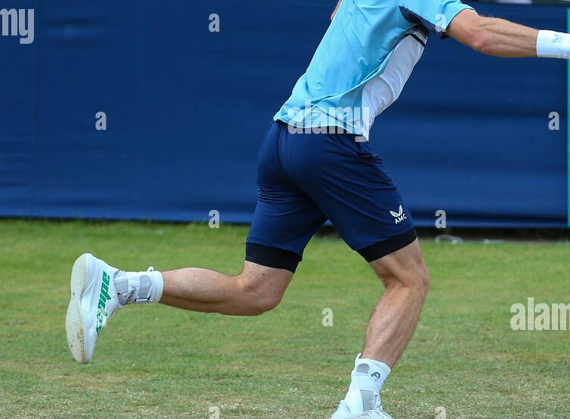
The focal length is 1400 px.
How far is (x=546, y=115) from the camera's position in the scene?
10.5 meters

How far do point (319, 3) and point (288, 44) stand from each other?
39cm

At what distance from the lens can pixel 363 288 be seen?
873 cm

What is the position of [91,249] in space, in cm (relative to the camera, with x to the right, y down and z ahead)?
(-139, 29, 1017)

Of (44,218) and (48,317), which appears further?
(44,218)

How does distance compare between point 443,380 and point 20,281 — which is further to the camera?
point 20,281

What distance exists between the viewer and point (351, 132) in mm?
5152

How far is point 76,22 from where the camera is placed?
35.6ft

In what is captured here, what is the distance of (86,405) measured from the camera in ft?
18.5

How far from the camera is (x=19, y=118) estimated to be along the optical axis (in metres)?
10.9

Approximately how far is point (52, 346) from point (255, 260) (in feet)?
6.71

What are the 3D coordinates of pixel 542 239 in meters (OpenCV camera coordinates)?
(1.97, 0.23, 10.72)

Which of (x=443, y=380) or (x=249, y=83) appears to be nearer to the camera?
(x=443, y=380)

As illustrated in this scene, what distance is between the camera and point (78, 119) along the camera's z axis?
10841 mm

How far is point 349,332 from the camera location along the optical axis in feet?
24.1

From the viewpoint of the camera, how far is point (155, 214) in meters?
10.9

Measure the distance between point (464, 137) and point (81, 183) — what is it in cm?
297

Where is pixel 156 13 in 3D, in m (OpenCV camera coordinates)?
(-0.99, -1.50, 10.78)

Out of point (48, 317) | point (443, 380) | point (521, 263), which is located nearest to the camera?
point (443, 380)

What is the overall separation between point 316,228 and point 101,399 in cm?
117

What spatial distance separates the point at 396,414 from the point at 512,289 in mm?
3308

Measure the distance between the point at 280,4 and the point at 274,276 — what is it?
5.65 meters

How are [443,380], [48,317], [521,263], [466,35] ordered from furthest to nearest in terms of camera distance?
[521,263] > [48,317] > [443,380] > [466,35]
